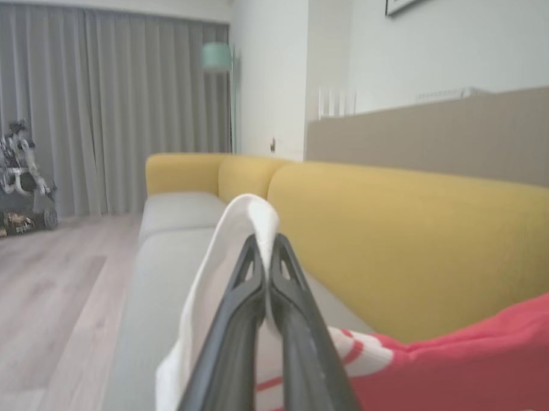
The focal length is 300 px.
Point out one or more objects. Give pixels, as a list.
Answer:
- garment [512,343]

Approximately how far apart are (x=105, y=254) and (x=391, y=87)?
81.26 inches

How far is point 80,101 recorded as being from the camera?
2993 millimetres

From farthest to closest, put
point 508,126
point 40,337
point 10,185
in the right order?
point 10,185 > point 40,337 > point 508,126

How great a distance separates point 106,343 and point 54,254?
1286 millimetres

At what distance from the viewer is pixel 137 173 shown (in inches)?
129.68

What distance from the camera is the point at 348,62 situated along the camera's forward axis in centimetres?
176.6

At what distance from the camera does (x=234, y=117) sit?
10.909ft

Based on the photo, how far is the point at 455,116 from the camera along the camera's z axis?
0.872 m

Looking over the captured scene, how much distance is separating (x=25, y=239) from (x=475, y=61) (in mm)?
3143

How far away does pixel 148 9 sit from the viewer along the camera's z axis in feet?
9.845

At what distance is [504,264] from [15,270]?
233.4cm

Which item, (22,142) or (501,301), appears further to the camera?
(22,142)

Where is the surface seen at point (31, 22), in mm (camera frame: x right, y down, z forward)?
(-2365, -1795, 2739)

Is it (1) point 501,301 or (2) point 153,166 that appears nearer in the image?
(1) point 501,301

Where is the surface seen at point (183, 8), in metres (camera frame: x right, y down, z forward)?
(-0.964, -2.100, 3.121)

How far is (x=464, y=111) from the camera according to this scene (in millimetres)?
845

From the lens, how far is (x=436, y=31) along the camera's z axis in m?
1.206
